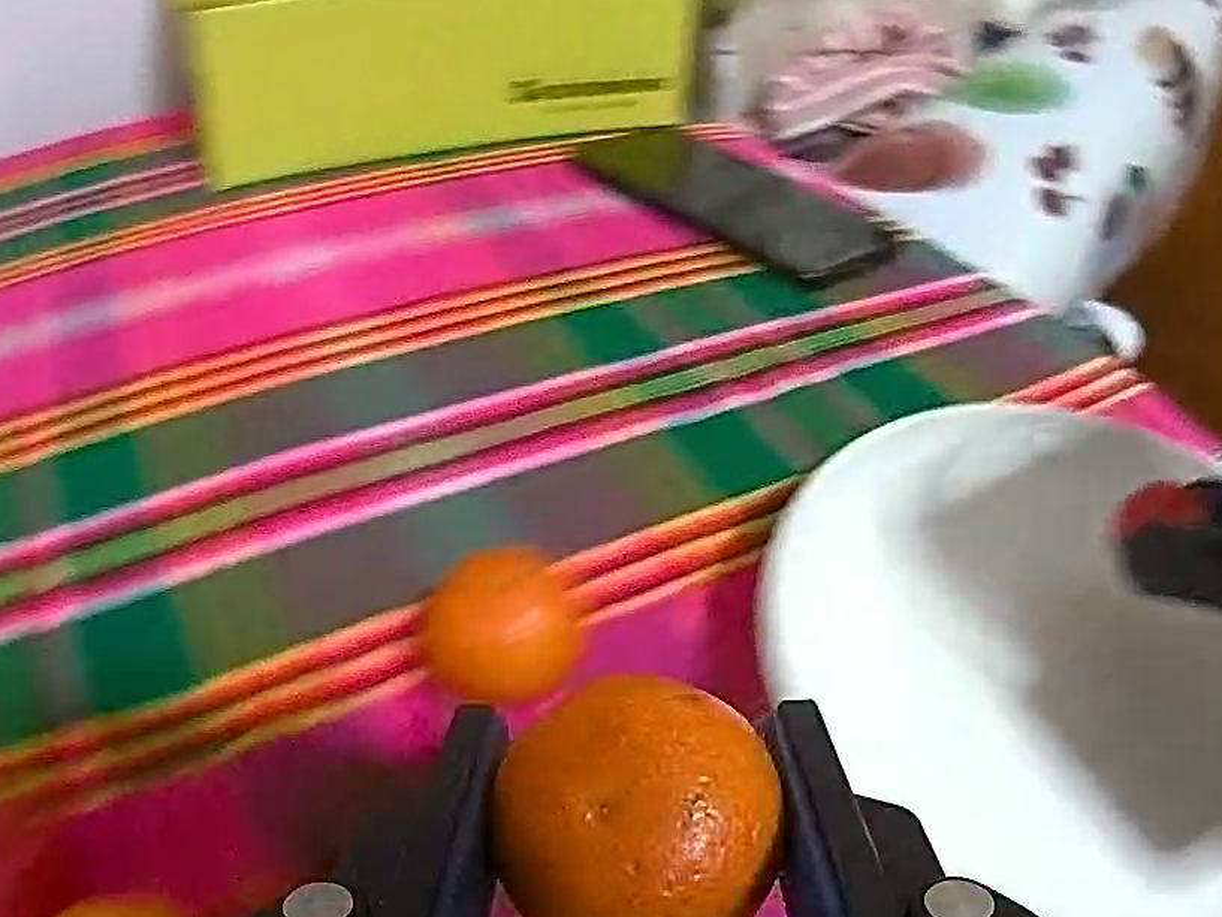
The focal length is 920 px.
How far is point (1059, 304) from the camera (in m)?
0.54
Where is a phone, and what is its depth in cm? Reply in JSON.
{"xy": [747, 204], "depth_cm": 40.7}
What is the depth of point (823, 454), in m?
0.29
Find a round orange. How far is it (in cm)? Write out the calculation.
Location: (504, 630)
Edge pixels: (421, 625), (581, 625)
Size in pixels = 581 - 421 = 160 px
Actual size ≈ 3.5 cm
Depth = focal length * actual size / size in pixels = 920 * 3.5 / 160 = 20.1 cm
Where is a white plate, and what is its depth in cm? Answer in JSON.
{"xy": [1128, 765], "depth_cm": 19.7}
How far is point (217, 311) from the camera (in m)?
0.33
